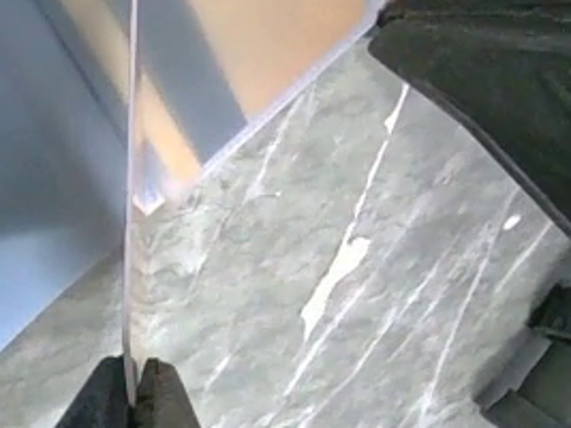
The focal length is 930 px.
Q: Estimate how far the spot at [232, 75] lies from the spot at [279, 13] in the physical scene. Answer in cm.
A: 1.5 cm
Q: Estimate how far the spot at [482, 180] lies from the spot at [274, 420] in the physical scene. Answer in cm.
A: 9.6 cm
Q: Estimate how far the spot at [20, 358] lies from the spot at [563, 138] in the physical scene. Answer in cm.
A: 12.7 cm
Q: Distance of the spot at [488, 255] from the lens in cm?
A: 31.7 cm
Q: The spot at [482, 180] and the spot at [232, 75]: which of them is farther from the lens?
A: the spot at [482, 180]
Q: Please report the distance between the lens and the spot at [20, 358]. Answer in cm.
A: 19.4 cm
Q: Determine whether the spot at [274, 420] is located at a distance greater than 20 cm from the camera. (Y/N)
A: Y
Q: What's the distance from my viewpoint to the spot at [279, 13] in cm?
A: 18.3 cm
